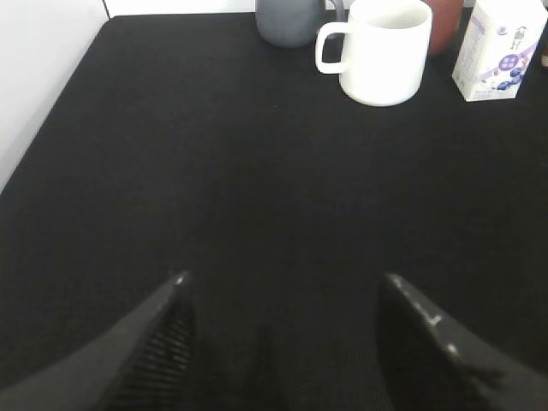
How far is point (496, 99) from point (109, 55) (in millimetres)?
464

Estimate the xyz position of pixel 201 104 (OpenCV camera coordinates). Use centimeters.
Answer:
(-8.0, -9.7, 46.8)

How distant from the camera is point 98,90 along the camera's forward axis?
0.492 meters

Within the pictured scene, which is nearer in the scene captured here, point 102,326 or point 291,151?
point 102,326

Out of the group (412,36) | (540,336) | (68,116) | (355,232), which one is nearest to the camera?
(540,336)

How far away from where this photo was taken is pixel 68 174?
401 millimetres

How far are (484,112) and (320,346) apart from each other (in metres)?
0.306

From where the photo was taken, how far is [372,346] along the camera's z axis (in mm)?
281

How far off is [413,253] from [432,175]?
0.295ft

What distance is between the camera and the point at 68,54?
0.534 meters

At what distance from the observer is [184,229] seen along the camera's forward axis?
1.154 feet

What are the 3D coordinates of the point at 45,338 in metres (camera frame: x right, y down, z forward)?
(-0.158, 0.102, 0.294)

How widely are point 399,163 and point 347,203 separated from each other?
7.1cm

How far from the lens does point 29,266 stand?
13.14 inches

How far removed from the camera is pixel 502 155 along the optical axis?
39.6 cm

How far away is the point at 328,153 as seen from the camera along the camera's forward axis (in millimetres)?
406

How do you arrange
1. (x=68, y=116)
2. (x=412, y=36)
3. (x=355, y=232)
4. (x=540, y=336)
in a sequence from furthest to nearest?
(x=68, y=116)
(x=412, y=36)
(x=355, y=232)
(x=540, y=336)

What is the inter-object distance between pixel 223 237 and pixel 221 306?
0.061m

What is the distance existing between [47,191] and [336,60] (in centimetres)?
34.9

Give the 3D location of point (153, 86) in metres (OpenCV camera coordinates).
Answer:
(-0.141, -0.123, 0.494)

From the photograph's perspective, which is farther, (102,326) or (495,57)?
(495,57)

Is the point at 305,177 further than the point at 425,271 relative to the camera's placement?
Yes

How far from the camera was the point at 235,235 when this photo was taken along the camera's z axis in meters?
0.346
